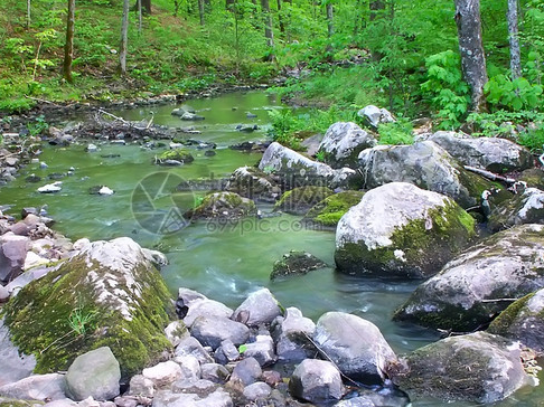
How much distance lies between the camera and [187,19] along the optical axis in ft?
97.7

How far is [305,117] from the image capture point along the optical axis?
1350 cm

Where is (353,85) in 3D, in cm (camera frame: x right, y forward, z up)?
(171, 1276, 252)

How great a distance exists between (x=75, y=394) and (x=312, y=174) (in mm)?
6397

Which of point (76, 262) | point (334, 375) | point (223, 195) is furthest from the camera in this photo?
point (223, 195)

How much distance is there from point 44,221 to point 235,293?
11.5 feet

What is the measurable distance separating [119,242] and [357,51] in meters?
12.3

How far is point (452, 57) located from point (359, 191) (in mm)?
3552

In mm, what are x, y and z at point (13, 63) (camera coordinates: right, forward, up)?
(-8314, 18476, 4527)

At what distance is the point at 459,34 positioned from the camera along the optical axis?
1095 centimetres

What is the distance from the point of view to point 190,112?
1821 cm

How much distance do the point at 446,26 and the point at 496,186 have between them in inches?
226

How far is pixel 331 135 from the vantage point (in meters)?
10.9

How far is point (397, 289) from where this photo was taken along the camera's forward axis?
6327 mm

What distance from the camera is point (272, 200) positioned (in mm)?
9619

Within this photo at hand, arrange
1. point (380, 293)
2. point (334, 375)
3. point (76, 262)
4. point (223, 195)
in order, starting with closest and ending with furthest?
point (334, 375), point (76, 262), point (380, 293), point (223, 195)

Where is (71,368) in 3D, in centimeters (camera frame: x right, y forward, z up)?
(-146, 420, -120)

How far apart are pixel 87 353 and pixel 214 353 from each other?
108 centimetres

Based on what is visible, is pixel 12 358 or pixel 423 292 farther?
pixel 423 292

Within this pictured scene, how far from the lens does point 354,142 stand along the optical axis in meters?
10.3

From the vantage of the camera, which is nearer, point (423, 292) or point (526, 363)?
point (526, 363)

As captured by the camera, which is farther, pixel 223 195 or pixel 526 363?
pixel 223 195

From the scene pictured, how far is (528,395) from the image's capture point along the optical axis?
14.3 ft
